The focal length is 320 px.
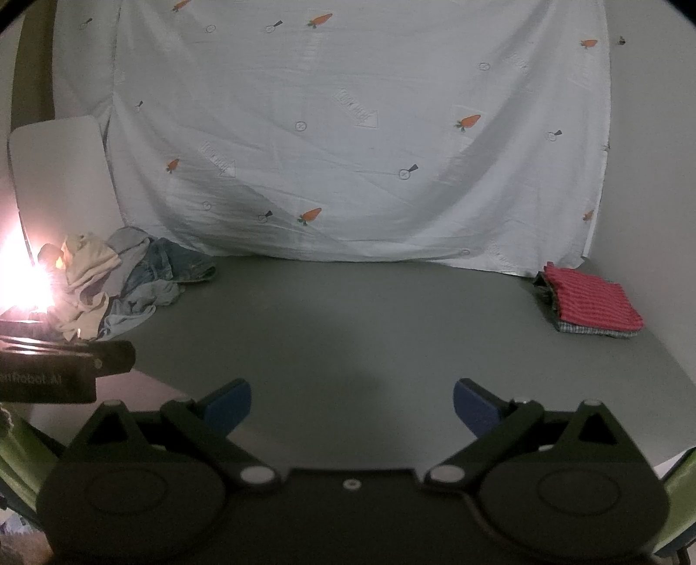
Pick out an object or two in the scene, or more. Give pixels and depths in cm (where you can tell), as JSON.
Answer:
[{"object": "red cloth", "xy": [592, 301], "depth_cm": 61.8}, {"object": "bright glaring light", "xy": [22, 277]}]

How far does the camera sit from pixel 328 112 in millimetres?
730

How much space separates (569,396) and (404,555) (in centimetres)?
57.0

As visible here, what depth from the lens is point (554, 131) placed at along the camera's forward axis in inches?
26.91

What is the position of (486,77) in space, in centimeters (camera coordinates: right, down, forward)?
(34.0, -58.5, 63.8)

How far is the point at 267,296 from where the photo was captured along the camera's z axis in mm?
747

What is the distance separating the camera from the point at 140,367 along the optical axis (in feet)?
1.649

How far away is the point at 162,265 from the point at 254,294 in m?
0.288

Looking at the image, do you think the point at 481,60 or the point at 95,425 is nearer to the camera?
the point at 95,425

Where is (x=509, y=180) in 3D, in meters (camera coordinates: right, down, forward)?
(0.417, -0.332, 0.762)

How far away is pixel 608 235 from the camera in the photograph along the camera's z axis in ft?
2.480

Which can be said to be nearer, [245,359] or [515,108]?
[245,359]

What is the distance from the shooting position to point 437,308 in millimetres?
708

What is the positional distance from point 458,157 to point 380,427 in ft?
2.235

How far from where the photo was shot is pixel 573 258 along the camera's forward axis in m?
0.856

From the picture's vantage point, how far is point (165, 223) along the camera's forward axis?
3.053ft

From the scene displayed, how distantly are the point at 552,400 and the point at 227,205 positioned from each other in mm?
930

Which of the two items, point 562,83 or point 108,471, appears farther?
point 562,83
